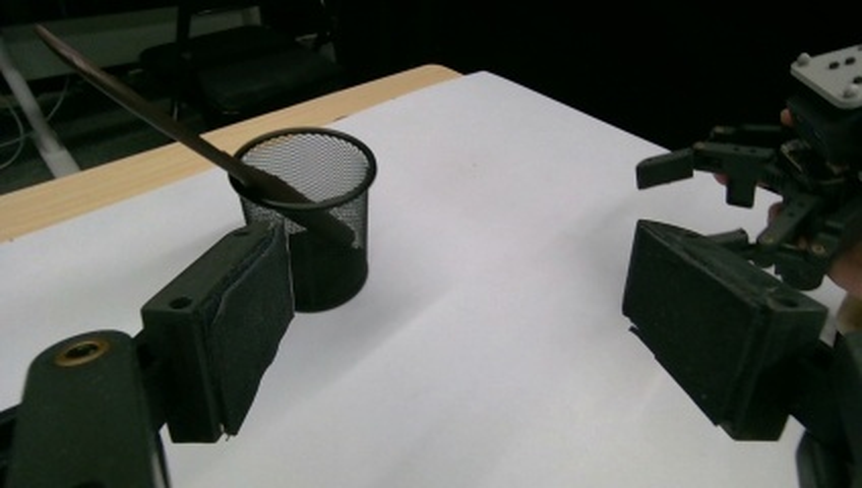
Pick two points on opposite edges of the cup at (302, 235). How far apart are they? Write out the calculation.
Physical size ≈ 12.6 cm
Edges: (302, 129), (302, 310)
Size in pixels = 310 - 129 = 181 px
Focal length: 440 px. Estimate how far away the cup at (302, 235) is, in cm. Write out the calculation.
Distance from the camera = focal length × physical size / size in pixels = 440 × 12.6 / 181 = 30.6 cm
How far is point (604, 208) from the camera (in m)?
0.45
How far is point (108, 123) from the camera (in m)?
1.57
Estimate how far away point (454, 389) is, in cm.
28.5
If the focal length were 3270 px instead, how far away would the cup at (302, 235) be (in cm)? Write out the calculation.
Distance from the camera = focal length × physical size / size in pixels = 3270 × 12.6 / 181 = 227.6 cm
